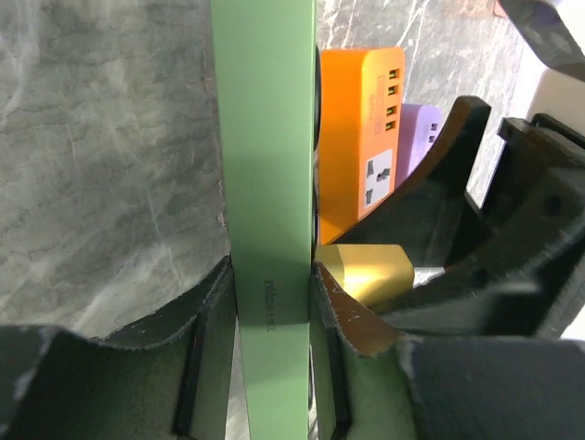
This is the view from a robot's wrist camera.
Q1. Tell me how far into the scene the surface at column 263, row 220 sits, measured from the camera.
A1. 5 in.

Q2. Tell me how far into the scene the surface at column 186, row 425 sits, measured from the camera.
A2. 3 in.

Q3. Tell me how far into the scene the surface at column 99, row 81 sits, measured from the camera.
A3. 5 in.

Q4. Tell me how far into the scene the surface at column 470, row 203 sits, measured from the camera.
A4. 7 in.

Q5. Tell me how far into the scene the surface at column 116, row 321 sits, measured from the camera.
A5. 6 in.

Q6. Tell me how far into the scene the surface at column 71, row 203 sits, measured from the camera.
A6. 5 in.

